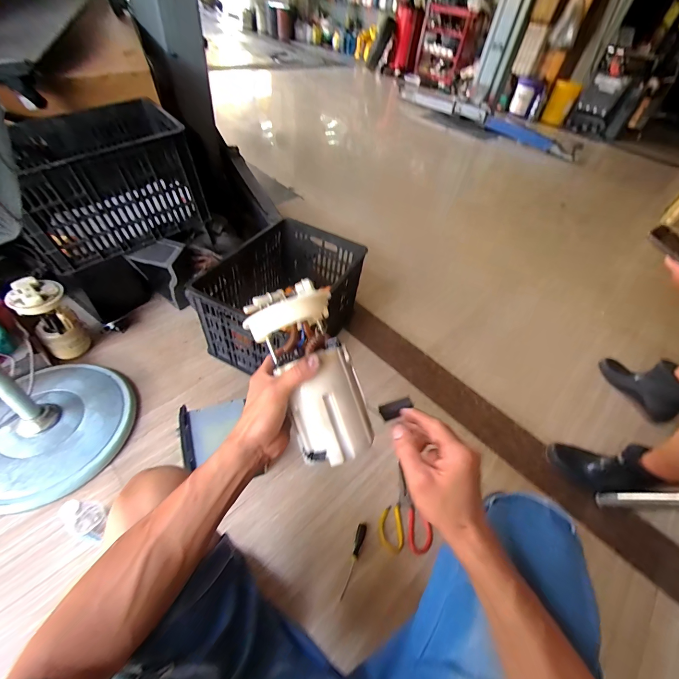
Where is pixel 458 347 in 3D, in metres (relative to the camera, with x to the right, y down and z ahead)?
(0.449, 0.030, 1.237)

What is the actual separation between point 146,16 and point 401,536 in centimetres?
179.5

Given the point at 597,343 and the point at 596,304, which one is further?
the point at 596,304

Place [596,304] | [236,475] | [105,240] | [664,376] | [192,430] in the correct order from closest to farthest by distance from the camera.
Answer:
[236,475]
[192,430]
[105,240]
[664,376]
[596,304]

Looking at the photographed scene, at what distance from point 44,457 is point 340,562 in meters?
0.71

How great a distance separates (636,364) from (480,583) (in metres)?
1.33

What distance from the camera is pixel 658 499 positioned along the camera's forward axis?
800 millimetres

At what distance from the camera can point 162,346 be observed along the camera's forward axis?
1.05 m

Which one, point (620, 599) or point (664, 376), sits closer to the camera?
point (620, 599)

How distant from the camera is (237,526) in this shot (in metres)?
0.75

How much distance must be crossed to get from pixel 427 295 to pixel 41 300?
4.160 ft

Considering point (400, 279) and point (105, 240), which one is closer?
point (105, 240)

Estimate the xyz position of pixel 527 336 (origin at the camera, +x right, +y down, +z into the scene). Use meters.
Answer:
(0.738, -0.010, 1.285)

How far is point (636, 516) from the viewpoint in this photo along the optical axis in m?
0.87

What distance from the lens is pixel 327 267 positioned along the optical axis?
1218 millimetres

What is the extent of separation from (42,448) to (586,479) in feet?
4.48

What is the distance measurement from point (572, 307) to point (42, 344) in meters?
1.93

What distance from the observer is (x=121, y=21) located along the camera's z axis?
3.711 ft

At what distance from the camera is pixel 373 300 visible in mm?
1290

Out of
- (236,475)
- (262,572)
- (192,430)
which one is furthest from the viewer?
(192,430)

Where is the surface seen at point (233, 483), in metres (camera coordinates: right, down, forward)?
(-0.114, 0.154, 0.351)

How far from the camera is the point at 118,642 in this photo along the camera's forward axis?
10.98 inches

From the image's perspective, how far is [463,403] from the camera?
107.7 centimetres
